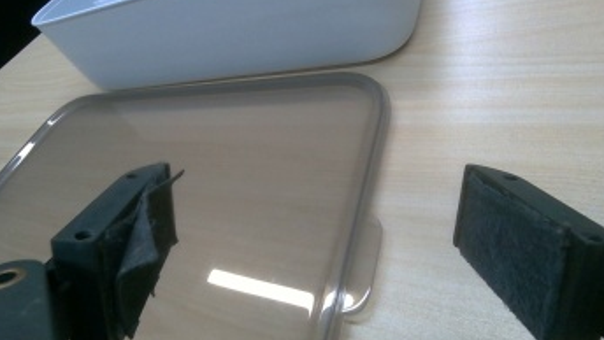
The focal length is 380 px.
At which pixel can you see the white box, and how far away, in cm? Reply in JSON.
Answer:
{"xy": [258, 18], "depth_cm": 23.8}

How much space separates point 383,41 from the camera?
0.771 ft

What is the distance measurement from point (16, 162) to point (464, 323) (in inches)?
15.36

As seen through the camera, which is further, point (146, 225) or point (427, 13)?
point (427, 13)

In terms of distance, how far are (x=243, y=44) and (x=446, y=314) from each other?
8.13 inches

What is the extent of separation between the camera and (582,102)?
17.2 cm

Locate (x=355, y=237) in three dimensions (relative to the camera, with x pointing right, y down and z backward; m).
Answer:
(0.024, 0.030, -0.174)

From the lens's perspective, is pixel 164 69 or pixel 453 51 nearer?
pixel 453 51

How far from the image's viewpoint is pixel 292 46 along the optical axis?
0.827ft

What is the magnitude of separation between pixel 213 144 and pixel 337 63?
99 mm

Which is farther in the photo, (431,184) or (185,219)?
(185,219)

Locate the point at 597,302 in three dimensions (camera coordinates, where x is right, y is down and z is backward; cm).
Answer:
(4.7, 2.1, -6.5)

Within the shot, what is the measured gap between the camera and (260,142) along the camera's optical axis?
23.3 centimetres

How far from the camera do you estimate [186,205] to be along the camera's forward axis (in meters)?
0.225

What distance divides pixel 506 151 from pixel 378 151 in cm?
5.6

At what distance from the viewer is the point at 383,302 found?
153 mm

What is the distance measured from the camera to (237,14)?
239mm

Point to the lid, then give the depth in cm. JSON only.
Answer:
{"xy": [197, 184], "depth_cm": 23.2}

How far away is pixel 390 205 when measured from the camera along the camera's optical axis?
0.177m
